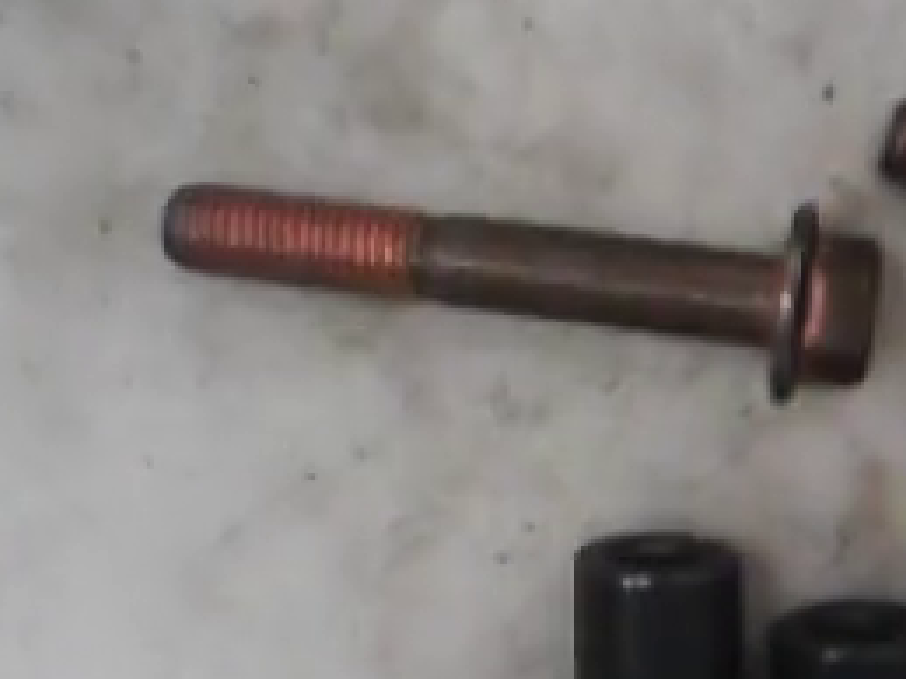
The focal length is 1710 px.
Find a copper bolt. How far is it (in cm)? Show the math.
Position in the image: (802, 302)
Endpoints: (303, 285), (876, 305)
Size in pixels = sqrt((876 - 303)^2 + (305 - 285)^2) = 573 px
Actual size ≈ 5.9 cm
Depth = focal length * actual size / size in pixels = 1710 * 5.9 / 573 = 17.6 cm
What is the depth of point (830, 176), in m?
0.177
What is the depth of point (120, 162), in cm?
18.3
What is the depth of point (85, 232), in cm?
18.4
